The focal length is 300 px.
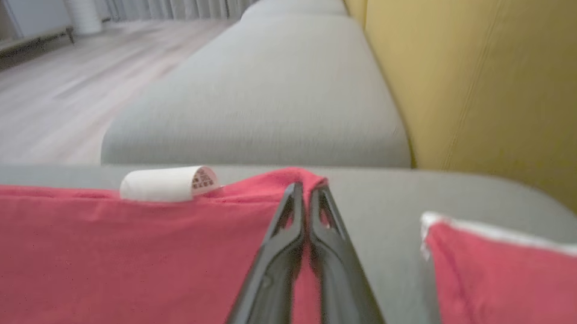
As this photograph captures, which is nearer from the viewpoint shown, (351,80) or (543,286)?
(543,286)

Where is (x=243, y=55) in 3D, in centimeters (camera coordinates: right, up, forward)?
(-11.0, 26.5, 74.6)

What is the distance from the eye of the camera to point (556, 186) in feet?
1.356

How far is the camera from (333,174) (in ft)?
1.171

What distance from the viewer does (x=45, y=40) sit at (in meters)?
2.760

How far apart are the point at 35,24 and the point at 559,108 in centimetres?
307.0

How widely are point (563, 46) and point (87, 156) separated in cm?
131.3

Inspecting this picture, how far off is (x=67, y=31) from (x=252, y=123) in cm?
295.9

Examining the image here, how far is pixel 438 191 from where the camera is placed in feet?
1.034

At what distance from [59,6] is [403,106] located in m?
3.017

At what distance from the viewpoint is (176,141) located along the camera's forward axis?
0.500 metres

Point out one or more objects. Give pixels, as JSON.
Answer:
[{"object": "white label", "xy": [164, 183]}]

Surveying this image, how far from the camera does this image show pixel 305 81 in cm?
60.4

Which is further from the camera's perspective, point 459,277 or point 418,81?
point 418,81

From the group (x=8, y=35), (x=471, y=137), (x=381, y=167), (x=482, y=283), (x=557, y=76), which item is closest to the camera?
(x=482, y=283)

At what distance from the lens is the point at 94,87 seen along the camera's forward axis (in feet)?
5.543

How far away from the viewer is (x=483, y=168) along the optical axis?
41.4 centimetres

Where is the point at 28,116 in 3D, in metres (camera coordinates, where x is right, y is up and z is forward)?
(-1.230, 0.215, 1.430)
